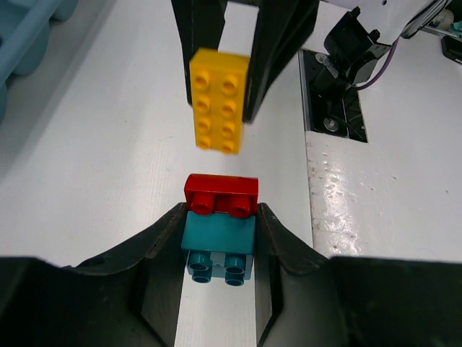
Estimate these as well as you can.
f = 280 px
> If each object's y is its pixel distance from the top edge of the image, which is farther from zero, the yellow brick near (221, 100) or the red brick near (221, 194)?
The red brick
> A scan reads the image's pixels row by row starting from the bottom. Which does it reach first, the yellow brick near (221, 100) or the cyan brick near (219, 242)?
The cyan brick
